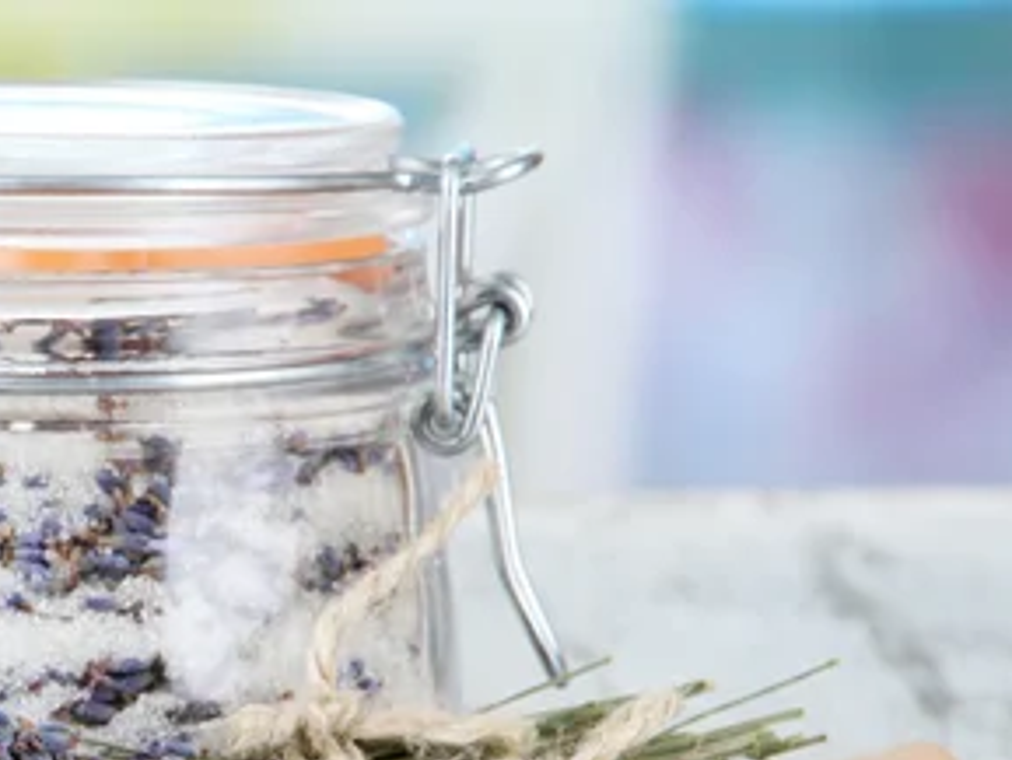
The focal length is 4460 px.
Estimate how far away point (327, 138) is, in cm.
58.3
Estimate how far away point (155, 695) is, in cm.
56.9
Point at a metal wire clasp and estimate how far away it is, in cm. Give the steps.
Position in the image: (477, 362)
Opposite edges: (456, 152), (555, 677)
Size in pixels = √((555 - 456)² + (677 - 152)²) = 534 px
Physical size ≈ 7.3 cm
Distance = focal length × physical size / size in pixels = 4460 × 7.3 / 534 = 61.0 cm
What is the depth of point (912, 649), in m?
0.77
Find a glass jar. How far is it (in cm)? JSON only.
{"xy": [40, 394], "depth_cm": 56.8}
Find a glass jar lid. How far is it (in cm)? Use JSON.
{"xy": [29, 173], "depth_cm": 56.5}
